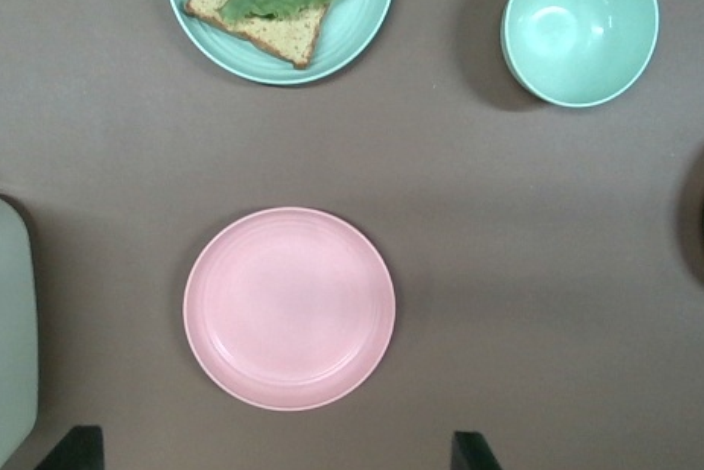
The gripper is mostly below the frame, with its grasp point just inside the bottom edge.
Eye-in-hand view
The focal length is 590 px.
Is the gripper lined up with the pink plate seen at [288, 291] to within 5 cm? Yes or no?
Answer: yes
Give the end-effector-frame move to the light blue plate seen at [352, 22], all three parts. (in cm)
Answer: 4.3 right, 22.5 up, 38.3 forward
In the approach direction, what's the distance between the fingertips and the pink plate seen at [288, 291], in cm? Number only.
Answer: 40.6
